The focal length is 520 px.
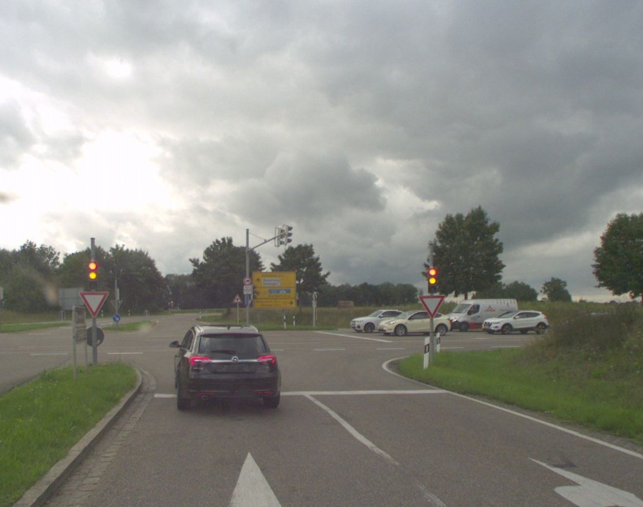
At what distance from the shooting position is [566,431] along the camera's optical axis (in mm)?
7519

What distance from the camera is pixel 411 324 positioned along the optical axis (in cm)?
3446

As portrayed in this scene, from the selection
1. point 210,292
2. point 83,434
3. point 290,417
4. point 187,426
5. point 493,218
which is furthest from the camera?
point 210,292

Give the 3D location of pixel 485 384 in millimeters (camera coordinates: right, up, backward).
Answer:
(3467, -2884, -12037)

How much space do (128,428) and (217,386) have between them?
166cm

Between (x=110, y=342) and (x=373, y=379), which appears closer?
(x=373, y=379)

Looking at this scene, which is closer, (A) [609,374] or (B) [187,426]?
(B) [187,426]

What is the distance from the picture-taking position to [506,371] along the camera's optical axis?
15.2 metres

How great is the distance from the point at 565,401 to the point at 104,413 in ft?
25.1

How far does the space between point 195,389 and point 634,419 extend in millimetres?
6436

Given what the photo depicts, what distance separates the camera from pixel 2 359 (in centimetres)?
1693

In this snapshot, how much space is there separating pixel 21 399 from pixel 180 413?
2.57 metres

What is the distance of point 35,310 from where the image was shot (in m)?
61.8

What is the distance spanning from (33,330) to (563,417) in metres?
37.6

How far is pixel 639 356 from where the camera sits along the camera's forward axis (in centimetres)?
1267

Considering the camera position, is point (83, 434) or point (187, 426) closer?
point (83, 434)

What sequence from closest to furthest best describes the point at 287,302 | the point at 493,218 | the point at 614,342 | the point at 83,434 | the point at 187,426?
the point at 83,434 < the point at 187,426 < the point at 614,342 < the point at 287,302 < the point at 493,218

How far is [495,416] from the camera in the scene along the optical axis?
8714 mm

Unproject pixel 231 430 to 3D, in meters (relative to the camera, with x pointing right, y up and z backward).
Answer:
(-1.42, -2.69, -7.76)

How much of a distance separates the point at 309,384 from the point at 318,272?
46652 millimetres

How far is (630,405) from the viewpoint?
10.2 m

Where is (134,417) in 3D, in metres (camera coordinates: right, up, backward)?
(-2.97, -2.54, -7.67)

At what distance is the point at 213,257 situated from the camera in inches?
2734
